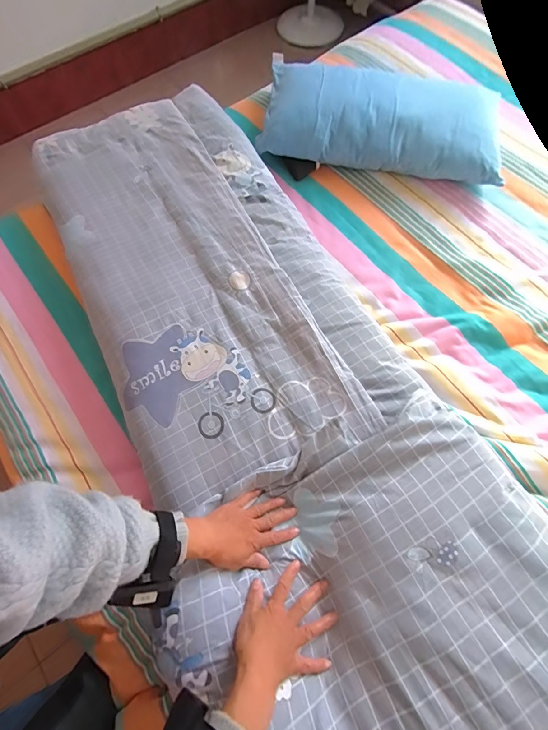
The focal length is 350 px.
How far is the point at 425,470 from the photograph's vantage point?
1.642ft

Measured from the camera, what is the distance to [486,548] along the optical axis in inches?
17.77

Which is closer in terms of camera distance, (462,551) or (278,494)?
(462,551)

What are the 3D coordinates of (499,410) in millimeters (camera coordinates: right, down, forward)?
(440, 90, 689)

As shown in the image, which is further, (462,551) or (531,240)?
(531,240)

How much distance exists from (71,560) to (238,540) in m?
0.222

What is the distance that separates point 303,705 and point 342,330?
53.3 cm

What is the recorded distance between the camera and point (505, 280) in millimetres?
797

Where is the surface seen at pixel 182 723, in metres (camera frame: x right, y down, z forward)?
(-0.088, 0.345, 0.338)

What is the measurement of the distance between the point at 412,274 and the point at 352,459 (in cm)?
49.5

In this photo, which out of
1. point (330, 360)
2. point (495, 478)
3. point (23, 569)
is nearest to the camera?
point (23, 569)

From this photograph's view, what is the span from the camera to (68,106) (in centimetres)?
178.1

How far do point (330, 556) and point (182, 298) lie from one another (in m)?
0.506

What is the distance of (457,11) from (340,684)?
1.840 metres

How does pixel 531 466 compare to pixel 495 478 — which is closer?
pixel 495 478

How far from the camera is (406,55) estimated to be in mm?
1159

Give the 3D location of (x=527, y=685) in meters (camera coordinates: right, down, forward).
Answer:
(0.276, 0.350, 0.384)

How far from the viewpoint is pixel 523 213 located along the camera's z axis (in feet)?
2.853

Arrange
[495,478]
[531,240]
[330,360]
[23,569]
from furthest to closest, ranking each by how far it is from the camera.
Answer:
[531,240], [330,360], [495,478], [23,569]

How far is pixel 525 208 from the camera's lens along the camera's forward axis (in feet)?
2.871

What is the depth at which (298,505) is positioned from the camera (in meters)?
0.543

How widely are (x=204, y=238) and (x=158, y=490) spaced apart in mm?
495

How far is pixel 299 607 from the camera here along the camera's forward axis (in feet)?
1.502
